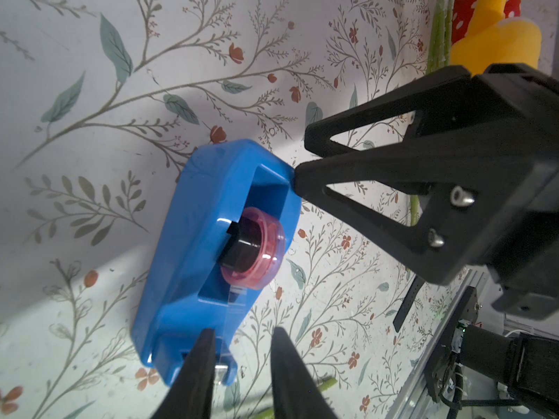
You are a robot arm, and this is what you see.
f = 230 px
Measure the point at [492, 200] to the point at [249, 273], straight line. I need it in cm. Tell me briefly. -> Around 8.9 centimeters.
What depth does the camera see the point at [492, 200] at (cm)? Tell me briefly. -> The point at [492, 200] sits about 8.1 centimeters away.
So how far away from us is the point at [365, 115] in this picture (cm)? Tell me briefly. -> Roughly 13.4 centimeters from the viewpoint.
